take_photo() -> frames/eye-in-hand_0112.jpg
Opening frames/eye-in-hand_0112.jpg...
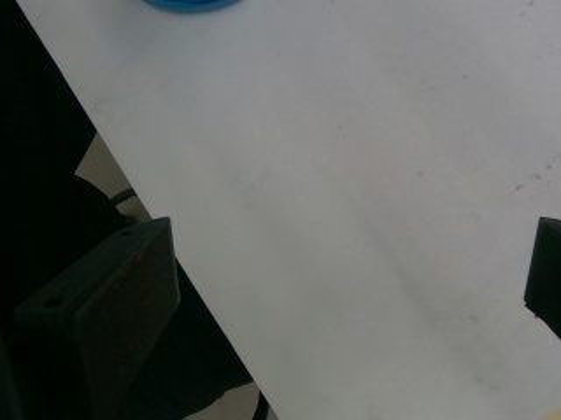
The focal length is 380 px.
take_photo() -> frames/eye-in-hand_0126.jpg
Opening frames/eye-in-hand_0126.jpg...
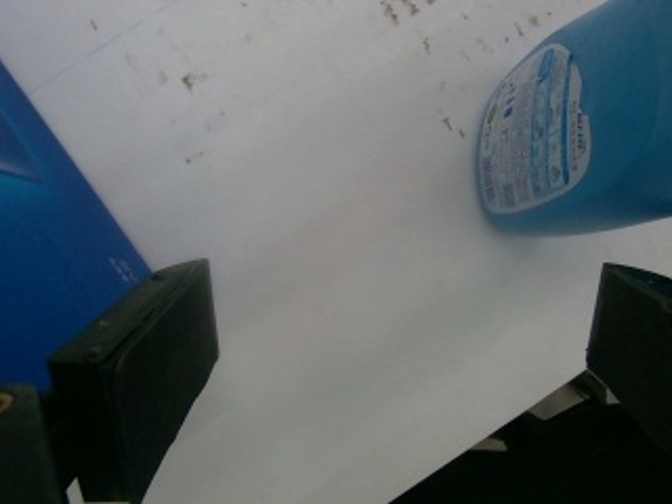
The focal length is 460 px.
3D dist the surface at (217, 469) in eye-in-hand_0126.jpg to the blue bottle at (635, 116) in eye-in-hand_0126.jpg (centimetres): 25.6
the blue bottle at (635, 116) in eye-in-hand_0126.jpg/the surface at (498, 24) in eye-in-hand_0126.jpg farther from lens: surface at (498, 24) in eye-in-hand_0126.jpg
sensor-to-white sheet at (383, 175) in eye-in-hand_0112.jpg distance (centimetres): 23.3
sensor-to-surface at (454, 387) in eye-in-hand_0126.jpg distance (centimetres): 25.6
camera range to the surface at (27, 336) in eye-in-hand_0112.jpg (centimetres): 6.1
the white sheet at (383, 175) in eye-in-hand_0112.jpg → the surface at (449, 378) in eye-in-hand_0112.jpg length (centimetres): 12.8
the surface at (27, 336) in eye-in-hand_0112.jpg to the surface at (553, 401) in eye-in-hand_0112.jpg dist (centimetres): 25.3
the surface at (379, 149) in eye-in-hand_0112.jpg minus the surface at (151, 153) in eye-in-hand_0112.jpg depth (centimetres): -4.3
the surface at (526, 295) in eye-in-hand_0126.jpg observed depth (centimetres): 25.5
